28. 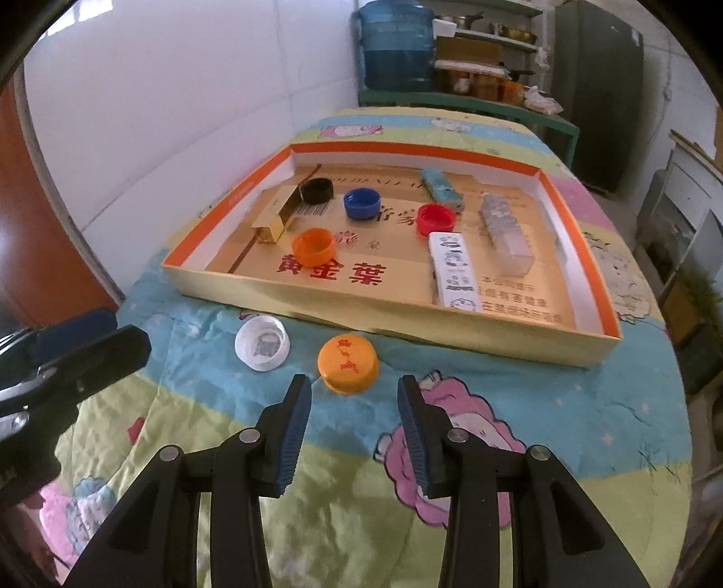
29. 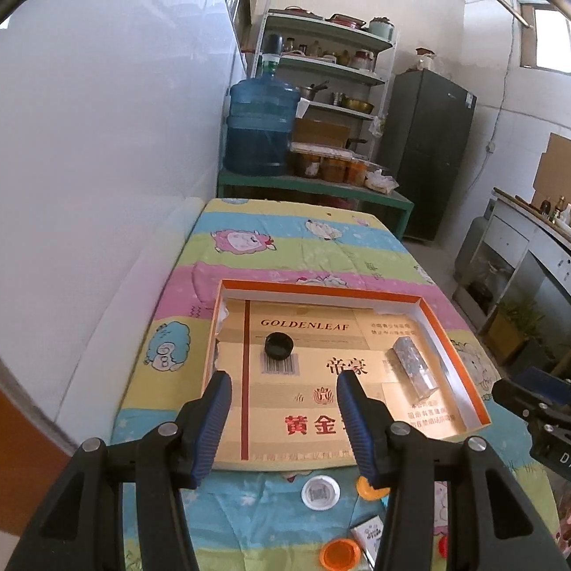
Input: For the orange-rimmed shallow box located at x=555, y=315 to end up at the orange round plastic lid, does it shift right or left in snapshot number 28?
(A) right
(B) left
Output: B
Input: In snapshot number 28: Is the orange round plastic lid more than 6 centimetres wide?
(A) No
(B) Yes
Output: A
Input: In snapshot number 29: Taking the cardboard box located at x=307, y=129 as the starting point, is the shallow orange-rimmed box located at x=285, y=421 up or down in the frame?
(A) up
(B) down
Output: B
